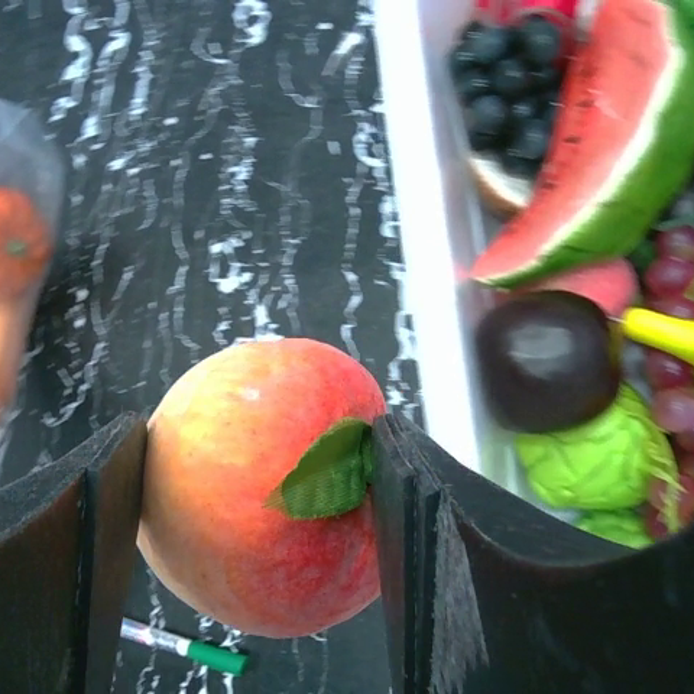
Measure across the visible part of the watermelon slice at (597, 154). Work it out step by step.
Actual size ≈ 6.0 cm
Edge pixels: (552, 133), (677, 191)
Size in the image = √((677 - 552)² + (191 - 133)²) = 138 px
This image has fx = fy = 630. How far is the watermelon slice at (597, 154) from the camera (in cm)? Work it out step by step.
Depth = focal length · actual size / size in the image = 630 · 6.0 / 138 = 27.4 cm
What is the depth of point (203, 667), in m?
0.411
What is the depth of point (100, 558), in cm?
9.9
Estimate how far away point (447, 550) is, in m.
0.079
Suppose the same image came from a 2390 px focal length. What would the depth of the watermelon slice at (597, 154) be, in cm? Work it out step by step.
Depth = focal length · actual size / size in the image = 2390 · 6.0 / 138 = 103.9 cm
